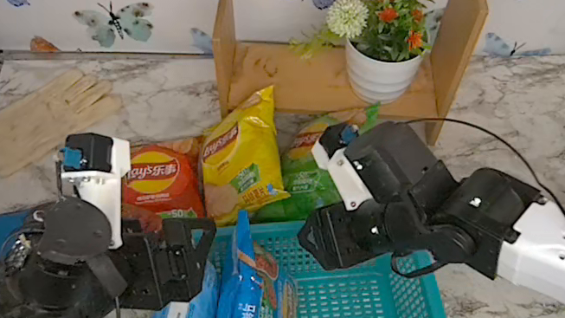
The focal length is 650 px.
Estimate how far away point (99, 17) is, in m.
1.207
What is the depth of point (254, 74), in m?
1.104
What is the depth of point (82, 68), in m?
1.219
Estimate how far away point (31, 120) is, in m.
1.136
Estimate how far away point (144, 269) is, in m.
0.515
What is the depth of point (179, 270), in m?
0.527
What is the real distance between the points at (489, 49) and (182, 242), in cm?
89.5
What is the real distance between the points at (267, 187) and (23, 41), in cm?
62.7
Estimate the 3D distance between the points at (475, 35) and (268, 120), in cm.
32.8
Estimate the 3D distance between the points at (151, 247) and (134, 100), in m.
0.684
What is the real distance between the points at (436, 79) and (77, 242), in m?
0.811
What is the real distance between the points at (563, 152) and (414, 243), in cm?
60.4
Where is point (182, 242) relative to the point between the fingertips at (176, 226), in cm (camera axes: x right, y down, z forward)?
1.9, -0.3, -9.5
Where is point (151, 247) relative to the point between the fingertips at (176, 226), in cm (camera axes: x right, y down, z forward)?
-0.4, -0.2, -11.0
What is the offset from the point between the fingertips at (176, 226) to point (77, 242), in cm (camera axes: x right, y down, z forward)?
-3.5, -2.5, -20.7
